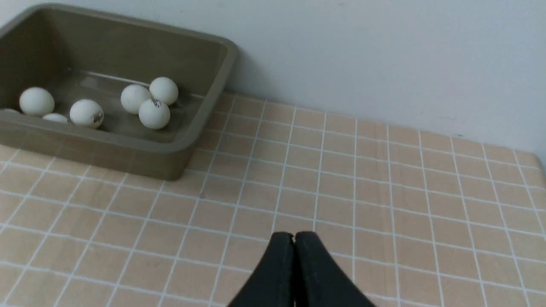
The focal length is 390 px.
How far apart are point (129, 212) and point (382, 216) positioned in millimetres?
304

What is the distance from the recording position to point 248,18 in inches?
20.75

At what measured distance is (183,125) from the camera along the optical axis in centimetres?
55.2

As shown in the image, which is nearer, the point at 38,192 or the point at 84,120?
the point at 38,192

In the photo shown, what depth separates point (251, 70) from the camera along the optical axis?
587 mm

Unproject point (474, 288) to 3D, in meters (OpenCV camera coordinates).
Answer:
(0.214, 0.141, 0.429)

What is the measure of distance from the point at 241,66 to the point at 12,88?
0.311 m

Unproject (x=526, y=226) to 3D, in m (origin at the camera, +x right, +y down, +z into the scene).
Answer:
(0.312, 0.084, 0.496)

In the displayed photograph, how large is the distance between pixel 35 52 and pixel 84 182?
225 mm

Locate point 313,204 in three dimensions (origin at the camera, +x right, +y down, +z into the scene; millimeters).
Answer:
(40, 56, 484)

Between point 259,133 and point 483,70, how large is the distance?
314 mm

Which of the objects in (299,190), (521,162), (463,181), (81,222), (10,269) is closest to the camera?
(10,269)

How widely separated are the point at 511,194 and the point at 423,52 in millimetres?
228

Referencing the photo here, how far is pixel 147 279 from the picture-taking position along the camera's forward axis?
15.73 inches

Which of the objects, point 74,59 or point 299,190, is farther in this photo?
point 74,59

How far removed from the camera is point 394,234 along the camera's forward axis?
0.467 m

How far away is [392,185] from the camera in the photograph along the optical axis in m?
0.518

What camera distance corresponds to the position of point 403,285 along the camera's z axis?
1.387 feet

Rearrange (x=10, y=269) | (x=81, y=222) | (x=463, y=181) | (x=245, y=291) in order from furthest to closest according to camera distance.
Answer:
(x=463, y=181)
(x=81, y=222)
(x=10, y=269)
(x=245, y=291)

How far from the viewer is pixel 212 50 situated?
1.800ft

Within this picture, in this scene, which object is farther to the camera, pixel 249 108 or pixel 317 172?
pixel 249 108

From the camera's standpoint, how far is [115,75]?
60.4cm

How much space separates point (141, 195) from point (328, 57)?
31.1cm
